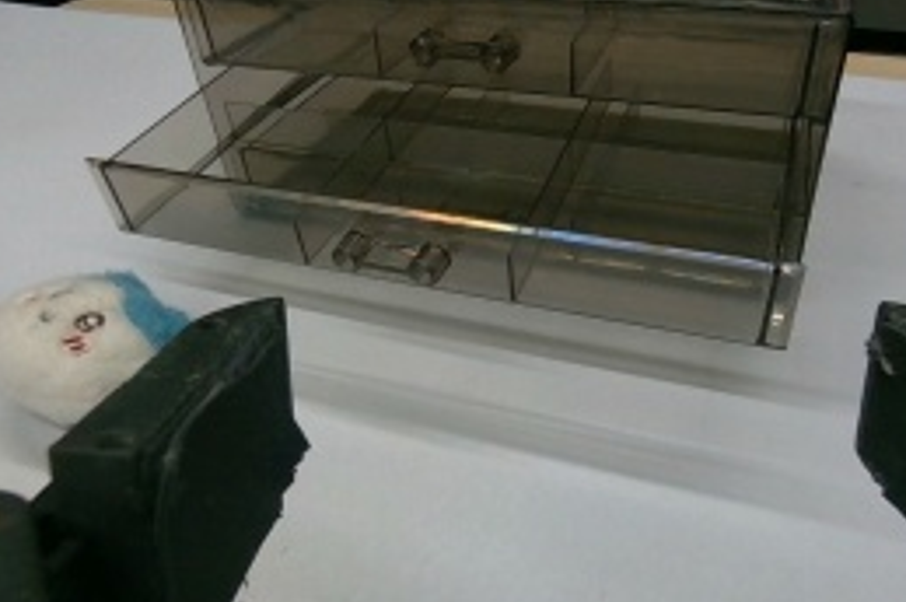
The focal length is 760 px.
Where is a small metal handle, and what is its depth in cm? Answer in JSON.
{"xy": [432, 47], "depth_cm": 25.2}
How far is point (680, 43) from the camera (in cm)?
23.0
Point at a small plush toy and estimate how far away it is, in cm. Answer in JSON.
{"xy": [75, 334], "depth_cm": 22.8}
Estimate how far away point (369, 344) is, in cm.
26.8
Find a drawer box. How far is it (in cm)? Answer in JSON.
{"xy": [529, 138], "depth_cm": 27.5}
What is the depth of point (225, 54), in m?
0.290
